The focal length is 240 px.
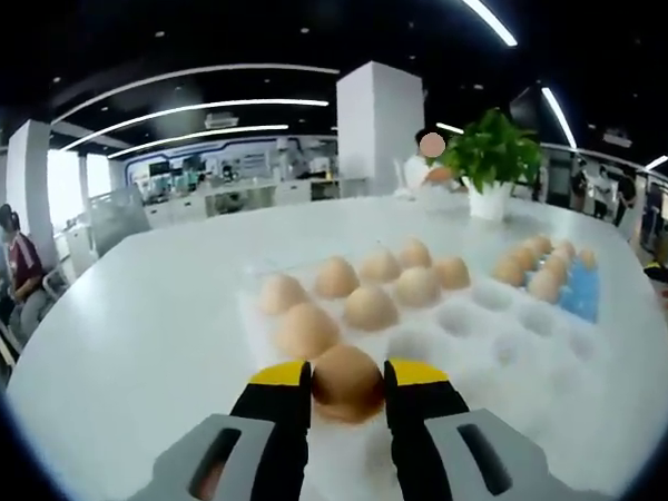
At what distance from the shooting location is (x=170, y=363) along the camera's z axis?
0.157m

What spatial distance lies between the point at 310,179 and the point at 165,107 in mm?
3424

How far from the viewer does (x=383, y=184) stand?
10.631 ft

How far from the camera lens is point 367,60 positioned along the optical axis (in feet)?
8.635

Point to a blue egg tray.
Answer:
(580, 288)

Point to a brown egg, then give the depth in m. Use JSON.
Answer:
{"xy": [347, 384], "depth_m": 0.090}

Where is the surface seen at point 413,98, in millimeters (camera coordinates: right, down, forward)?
(1229, -2398, 3009)

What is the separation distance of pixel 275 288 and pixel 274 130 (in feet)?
18.921

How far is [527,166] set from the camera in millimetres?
503

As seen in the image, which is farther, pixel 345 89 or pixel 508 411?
pixel 345 89

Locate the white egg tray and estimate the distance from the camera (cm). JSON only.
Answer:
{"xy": [502, 346], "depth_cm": 12.6}

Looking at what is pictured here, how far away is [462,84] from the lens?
2898 mm

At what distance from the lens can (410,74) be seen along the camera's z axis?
2833 millimetres

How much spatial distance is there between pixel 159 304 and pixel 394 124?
3565 mm

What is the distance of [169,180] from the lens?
4218 mm

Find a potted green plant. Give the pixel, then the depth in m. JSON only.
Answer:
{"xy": [490, 157], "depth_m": 0.519}

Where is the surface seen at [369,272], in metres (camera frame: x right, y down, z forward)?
(0.035, 0.022, 0.232)

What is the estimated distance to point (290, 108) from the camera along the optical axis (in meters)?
4.756

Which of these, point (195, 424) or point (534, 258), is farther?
point (534, 258)

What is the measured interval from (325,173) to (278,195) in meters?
0.797

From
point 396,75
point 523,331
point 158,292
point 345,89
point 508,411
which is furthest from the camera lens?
point 345,89
